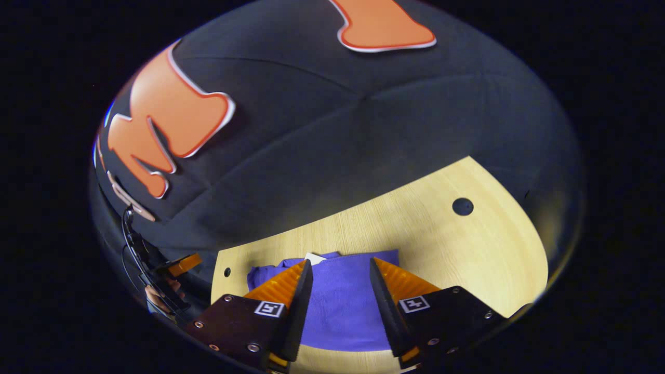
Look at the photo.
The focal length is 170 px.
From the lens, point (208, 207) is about 31.1 cm away.
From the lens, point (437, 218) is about 32.2 cm away.
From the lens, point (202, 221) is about 35.6 cm away.
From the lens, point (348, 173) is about 31.9 cm away.
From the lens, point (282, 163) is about 26.0 cm away.
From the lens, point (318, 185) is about 33.2 cm away.
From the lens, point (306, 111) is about 19.0 cm away.
